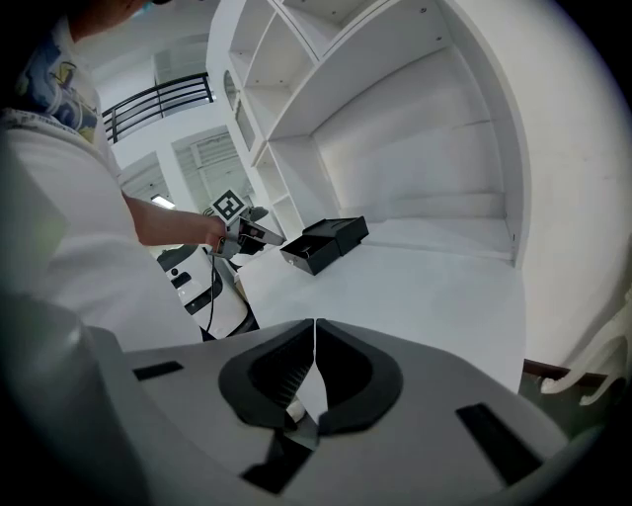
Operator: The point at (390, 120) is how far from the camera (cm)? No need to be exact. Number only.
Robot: 37
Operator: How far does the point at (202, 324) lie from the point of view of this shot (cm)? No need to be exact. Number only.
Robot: 95
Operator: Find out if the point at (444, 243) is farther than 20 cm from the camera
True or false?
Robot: True.
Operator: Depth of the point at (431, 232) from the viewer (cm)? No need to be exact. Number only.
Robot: 35
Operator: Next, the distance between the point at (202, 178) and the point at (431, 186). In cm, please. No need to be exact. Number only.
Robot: 415
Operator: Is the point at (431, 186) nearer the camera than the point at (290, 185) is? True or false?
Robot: True.
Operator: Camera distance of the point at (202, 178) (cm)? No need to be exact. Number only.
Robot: 280
